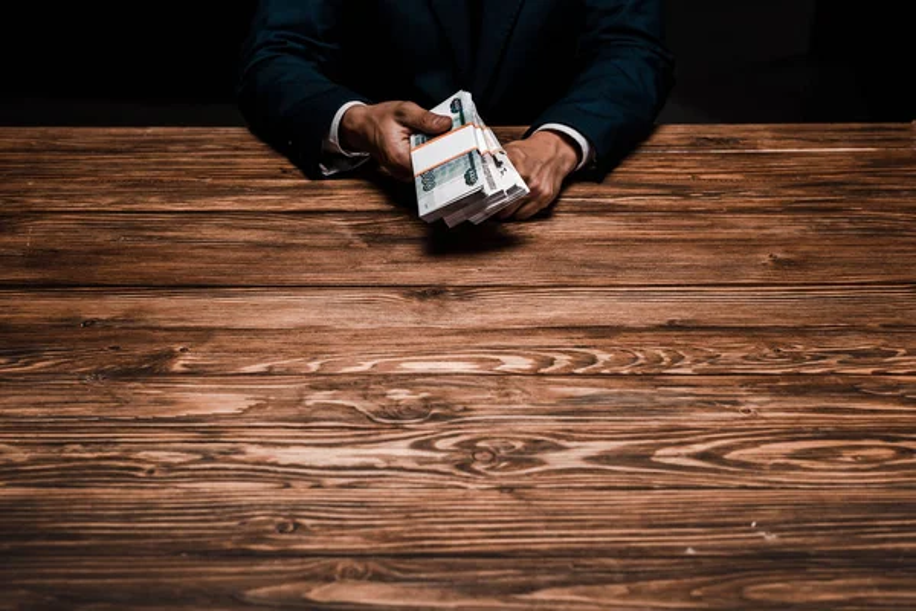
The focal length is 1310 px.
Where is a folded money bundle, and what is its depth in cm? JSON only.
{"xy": [463, 168], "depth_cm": 122.7}
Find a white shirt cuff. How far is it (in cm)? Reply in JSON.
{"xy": [338, 151], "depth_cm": 137.4}
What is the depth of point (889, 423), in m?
1.058
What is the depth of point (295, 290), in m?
1.186
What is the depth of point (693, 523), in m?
0.984
